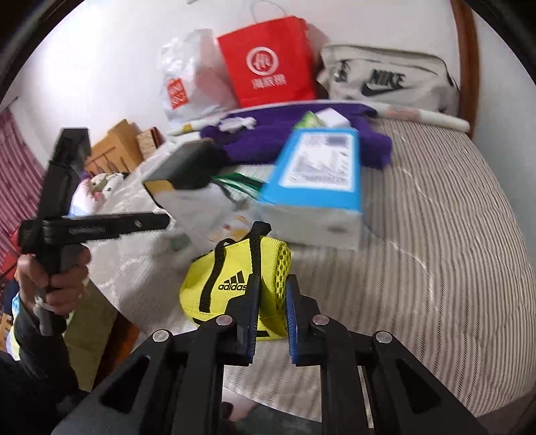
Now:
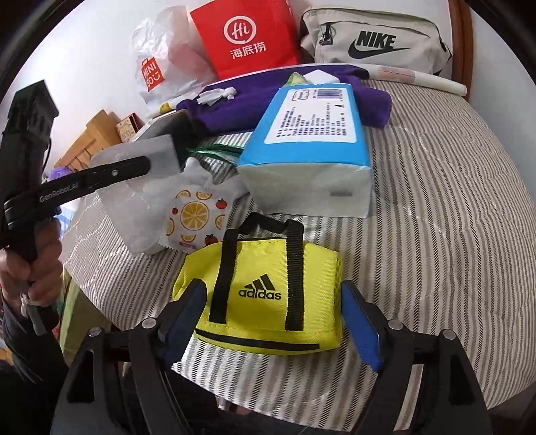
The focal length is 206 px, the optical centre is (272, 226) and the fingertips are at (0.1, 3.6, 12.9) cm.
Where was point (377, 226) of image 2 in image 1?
[366, 256]
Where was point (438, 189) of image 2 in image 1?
[425, 226]
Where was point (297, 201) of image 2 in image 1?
[303, 233]
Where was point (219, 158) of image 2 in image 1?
[240, 189]
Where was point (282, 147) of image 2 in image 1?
[293, 191]
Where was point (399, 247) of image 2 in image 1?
[383, 274]
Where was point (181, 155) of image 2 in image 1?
[203, 180]
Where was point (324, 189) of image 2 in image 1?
[325, 226]
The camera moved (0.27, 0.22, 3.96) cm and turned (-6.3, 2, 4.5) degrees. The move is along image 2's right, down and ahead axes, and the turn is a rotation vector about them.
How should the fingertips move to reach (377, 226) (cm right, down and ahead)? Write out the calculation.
Same point in image 1: (366, 256)
Lens distortion: small
Corrected for the turn = (366, 256) rotated by (6.3, -2, -4.5) degrees = (358, 226)
Parallax in x = 358 - 377 = -19 px
Pixels from centre = 358 - 272 = 86 px
Depth = (focal length * move right - pixels from centre * move ahead) / parallax = (206 * 0.27 - 86 * 3.96) / (-19) = (55.62 - 340.56) / (-19) = -284.94 / (-19) = 15.0 cm
Right of the camera: about 8.4 cm
Down from the camera: about -0.1 cm
Offset = (right, down, depth) - fingertips = (8.4, -0.1, 15.0) - (0.1, 3.6, 12.9) = (8.3, -3.7, 2.1) cm
Between the fingers? no
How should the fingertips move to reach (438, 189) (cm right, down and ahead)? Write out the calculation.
Same point in image 1: (425, 226)
Lens distortion: too large to triangulate
Depth: about 14.7 cm
Right of the camera: about 15.9 cm
Down from the camera: about -3.6 cm
Offset = (right, down, depth) - fingertips = (15.9, -3.6, 14.7) - (0.1, 3.6, 12.9) = (15.8, -7.2, 1.8) cm
Between the fingers? no
